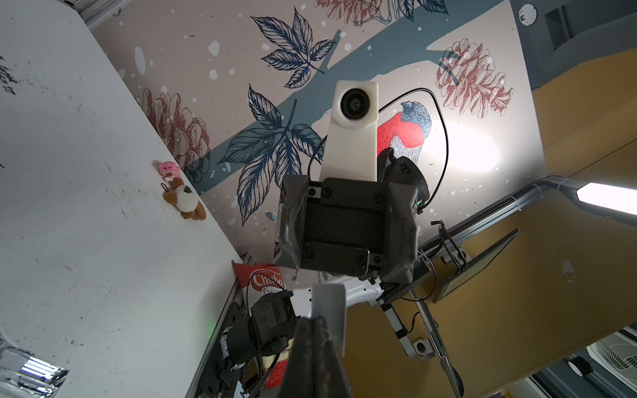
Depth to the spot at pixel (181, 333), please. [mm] Estimated at 398 mm.
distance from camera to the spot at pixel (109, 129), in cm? 45.5 cm or so.
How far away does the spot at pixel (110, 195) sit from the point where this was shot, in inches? 15.4 in.
